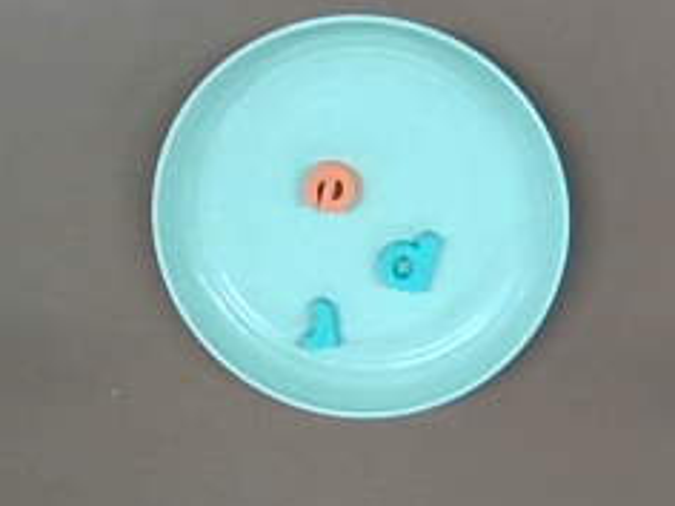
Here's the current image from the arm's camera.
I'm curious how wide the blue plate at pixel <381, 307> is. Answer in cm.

about 19.8 centimeters

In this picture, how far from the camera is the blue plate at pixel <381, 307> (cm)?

about 55.8 centimeters

